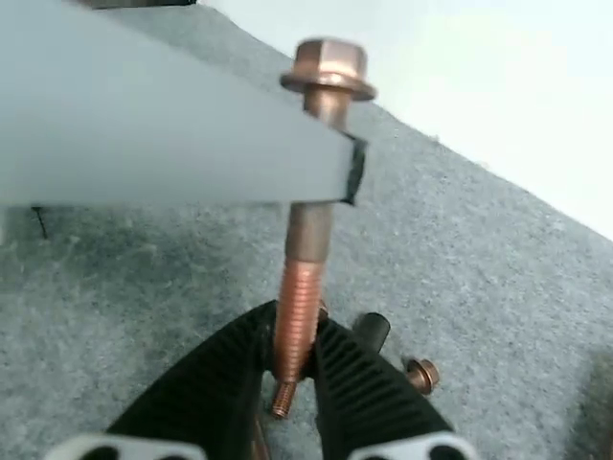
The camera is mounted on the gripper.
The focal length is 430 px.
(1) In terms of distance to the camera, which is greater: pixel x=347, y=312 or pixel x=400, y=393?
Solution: I'd go with pixel x=347, y=312.
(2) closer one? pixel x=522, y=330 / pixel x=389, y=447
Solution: Pixel x=389, y=447 is closest.
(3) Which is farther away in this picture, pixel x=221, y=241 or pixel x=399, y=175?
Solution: Looks like pixel x=399, y=175.
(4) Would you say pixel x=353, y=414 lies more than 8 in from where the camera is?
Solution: no
